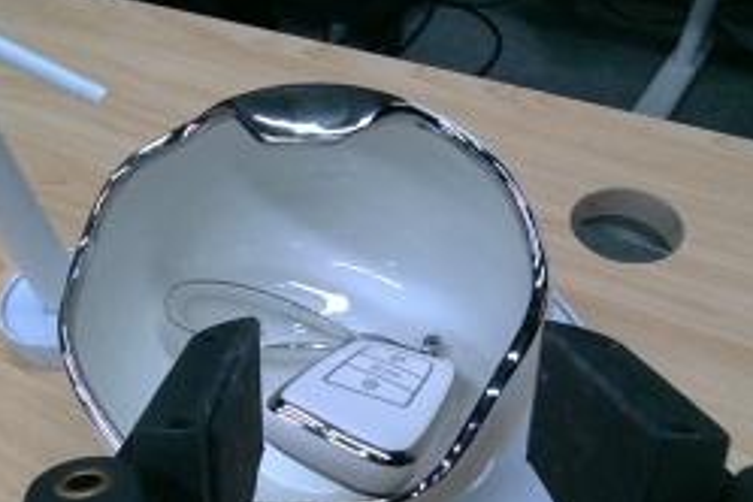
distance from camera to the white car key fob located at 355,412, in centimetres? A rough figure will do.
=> It's about 16 centimetres away.
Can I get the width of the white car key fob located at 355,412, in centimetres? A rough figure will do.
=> It's about 4 centimetres across.
